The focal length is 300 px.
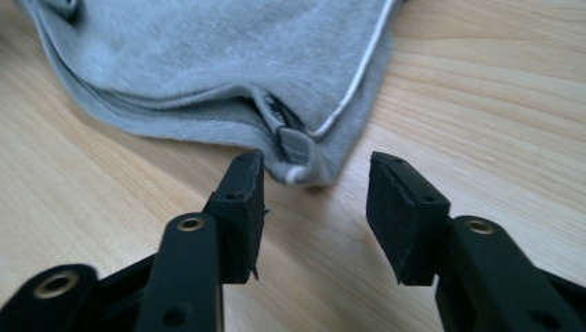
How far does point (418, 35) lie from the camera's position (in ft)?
0.539

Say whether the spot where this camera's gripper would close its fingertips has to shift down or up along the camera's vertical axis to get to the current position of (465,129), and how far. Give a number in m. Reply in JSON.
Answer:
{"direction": "up", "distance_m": 0.023}

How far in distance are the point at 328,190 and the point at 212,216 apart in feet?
0.214

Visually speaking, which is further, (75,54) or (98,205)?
(75,54)

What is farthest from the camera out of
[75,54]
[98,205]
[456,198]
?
[75,54]

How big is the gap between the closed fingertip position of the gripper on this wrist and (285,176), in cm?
1.2

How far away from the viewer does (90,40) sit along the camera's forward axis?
18.0 centimetres

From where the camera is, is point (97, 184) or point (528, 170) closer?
point (528, 170)

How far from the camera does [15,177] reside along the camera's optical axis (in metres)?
0.154

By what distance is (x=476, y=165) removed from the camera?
0.123m

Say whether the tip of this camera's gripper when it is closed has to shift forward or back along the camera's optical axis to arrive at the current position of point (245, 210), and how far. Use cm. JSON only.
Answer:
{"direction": "back", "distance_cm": 4.2}

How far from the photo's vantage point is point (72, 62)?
0.564 feet

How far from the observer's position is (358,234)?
0.380 ft

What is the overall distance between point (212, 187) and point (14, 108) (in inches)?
5.82

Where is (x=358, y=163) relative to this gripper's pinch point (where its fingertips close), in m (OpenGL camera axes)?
(0.018, 0.007, -0.012)

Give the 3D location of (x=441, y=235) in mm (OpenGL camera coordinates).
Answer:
(36, -17, -71)

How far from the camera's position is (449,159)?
0.412ft

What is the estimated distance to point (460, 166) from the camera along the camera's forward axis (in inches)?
4.87

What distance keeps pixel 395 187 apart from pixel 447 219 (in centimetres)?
1.4

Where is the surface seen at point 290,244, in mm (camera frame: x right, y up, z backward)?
(-1, -31, -118)

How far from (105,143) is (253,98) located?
86 millimetres

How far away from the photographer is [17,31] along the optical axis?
22.5cm

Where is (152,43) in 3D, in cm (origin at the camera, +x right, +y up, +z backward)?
(-7.9, 6.9, -16.9)

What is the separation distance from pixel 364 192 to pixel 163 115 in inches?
4.09

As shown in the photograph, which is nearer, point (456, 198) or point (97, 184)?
point (456, 198)

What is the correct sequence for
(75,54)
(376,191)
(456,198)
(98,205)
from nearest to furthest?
1. (376,191)
2. (456,198)
3. (98,205)
4. (75,54)

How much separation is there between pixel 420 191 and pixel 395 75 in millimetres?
97
